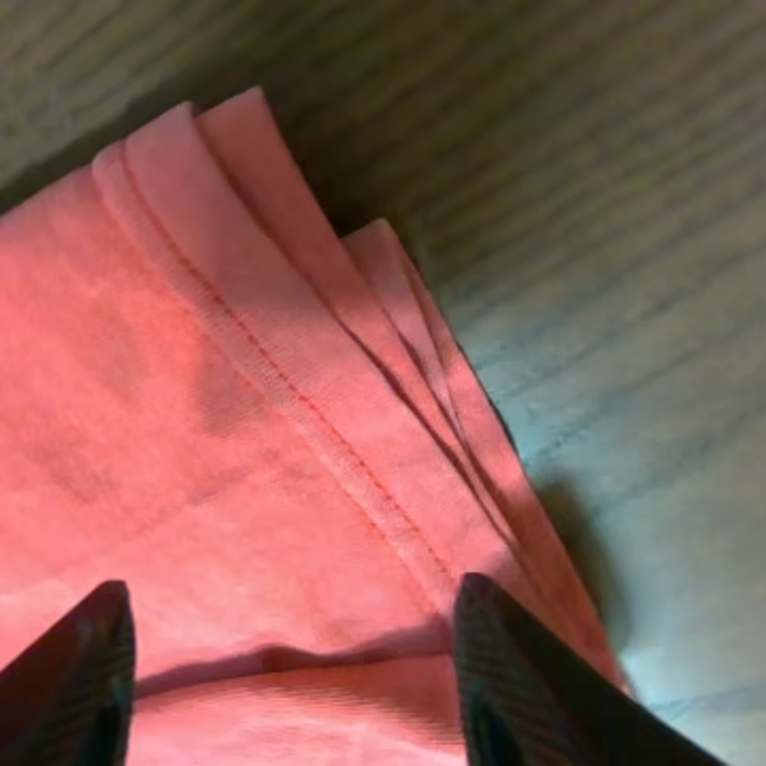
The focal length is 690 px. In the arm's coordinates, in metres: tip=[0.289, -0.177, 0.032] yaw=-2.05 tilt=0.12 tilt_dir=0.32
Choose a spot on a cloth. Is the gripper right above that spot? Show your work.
Cloth: pixel (156, 403)
Going straight down, the gripper lands at: (306, 511)
Gap right in the image ≈ -0.025 m
Gap up in the image ≈ 0.021 m
Image right, in the arm's axes = (cos(yaw), sin(yaw)) = (cos(-2.05), sin(-2.05)) = (-0.461, -0.887)
Image up, in the arm's axes = (-sin(yaw), cos(yaw)) = (0.887, -0.461)
Move = gap right · image right + gap up · image up = -0.025 · (-0.461, -0.887) + 0.021 · (0.887, -0.461) = (0.030, 0.012) m
New position = tip + move = (0.289, -0.177) + (0.030, 0.012) = (0.319, -0.165) m
Distance to move = √(0.030² + 0.012²) = 0.032 m
Lined up (within 0.02 m)? 0.032 ≥ 0.02, so no
